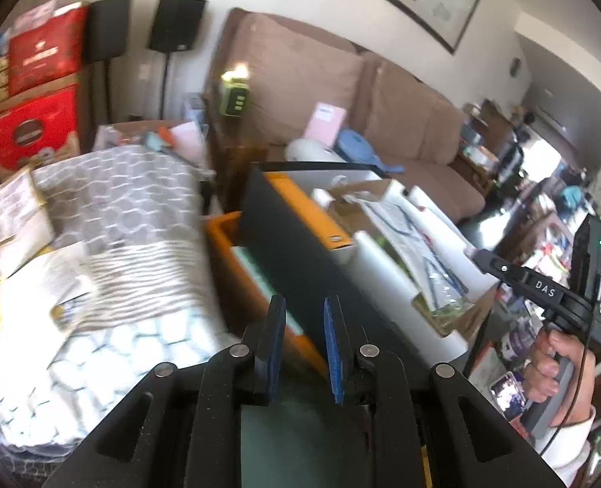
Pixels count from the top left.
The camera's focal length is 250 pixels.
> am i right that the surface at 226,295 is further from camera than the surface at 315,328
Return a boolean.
true
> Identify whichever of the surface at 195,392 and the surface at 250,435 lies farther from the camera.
the surface at 250,435
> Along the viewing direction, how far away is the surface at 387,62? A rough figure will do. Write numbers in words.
one hundred centimetres
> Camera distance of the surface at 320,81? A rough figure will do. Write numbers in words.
eighty-four centimetres
